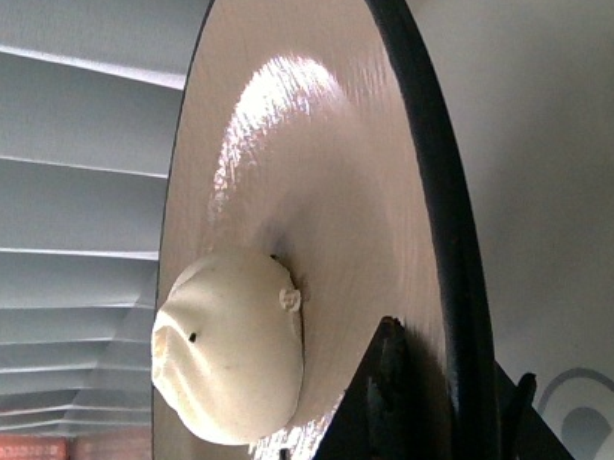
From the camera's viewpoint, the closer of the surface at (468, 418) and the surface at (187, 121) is the surface at (468, 418).
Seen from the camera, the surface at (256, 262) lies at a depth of 16.8 centimetres.
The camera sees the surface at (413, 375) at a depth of 8.1 centimetres.
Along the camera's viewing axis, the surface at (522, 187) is 16.9 centimetres out.
